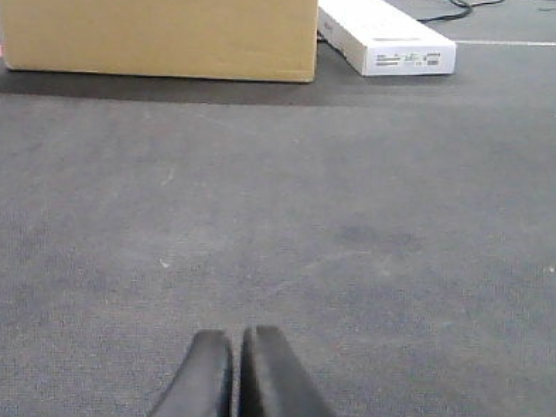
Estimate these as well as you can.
Of the surface at (53, 226) and the surface at (493, 45), the one with the larger depth is the surface at (493, 45).
The front-to-back separation from the surface at (352, 315) back to the surface at (334, 53) is 29.4 in.
Measured from the camera, the surface at (191, 363) is 3.9 in away.
Between the surface at (541, 376) and the surface at (193, 58), the one closer to the camera is the surface at (541, 376).
A string stretched from the surface at (53, 226) to the surface at (493, 45) would measure 38.3 in.
